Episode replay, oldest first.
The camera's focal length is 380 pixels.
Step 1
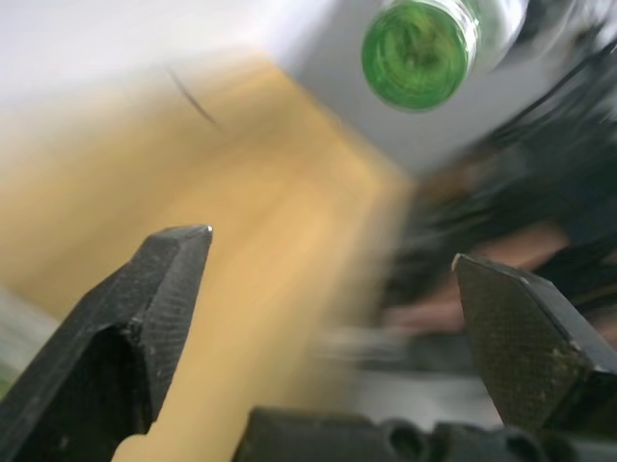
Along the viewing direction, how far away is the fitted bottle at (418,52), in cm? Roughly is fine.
14 centimetres

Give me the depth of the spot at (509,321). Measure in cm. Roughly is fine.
8 centimetres

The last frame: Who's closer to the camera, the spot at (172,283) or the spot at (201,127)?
The spot at (172,283)

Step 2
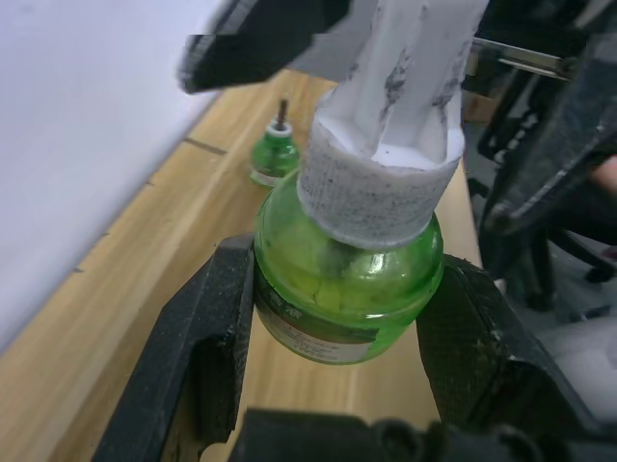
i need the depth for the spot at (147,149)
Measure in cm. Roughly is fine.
35 centimetres

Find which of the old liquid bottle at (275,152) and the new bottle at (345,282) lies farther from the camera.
The old liquid bottle

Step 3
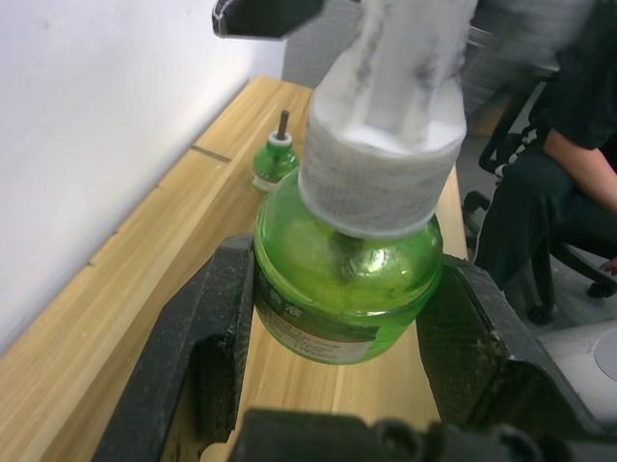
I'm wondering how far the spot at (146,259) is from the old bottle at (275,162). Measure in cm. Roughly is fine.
14 centimetres

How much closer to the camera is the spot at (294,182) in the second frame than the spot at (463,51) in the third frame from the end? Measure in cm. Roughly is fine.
6 centimetres

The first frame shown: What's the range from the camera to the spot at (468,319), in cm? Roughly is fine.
10 centimetres

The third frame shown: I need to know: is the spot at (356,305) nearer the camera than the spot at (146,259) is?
Yes

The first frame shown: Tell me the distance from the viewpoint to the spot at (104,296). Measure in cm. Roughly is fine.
6 centimetres

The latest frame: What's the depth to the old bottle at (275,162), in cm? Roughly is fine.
35 centimetres

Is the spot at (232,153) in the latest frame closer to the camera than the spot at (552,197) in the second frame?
No

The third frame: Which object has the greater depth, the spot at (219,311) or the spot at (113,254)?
The spot at (113,254)

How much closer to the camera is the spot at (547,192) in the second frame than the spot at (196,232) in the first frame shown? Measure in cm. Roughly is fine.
2 centimetres

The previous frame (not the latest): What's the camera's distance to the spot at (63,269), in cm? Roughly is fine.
27 centimetres

